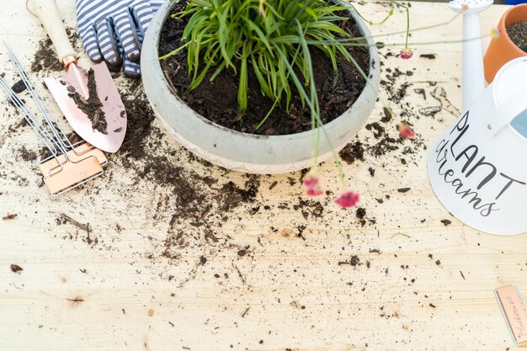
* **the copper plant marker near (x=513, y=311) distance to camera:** 1.020 meters
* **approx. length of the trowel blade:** 0.144 meters
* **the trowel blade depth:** 1.070 meters
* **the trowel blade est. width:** 0.090 meters
